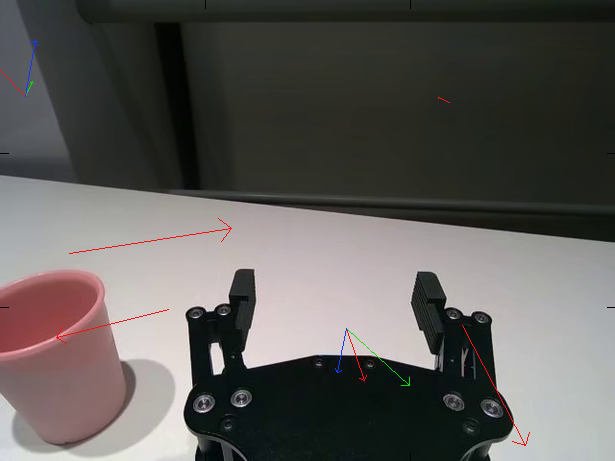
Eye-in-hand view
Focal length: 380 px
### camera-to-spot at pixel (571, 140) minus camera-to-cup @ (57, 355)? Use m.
0.643

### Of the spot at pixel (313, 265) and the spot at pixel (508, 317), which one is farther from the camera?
spot at pixel (313, 265)

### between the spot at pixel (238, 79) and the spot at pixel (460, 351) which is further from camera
spot at pixel (238, 79)

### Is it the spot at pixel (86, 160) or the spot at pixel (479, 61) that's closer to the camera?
spot at pixel (86, 160)

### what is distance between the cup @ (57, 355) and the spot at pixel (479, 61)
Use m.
0.861

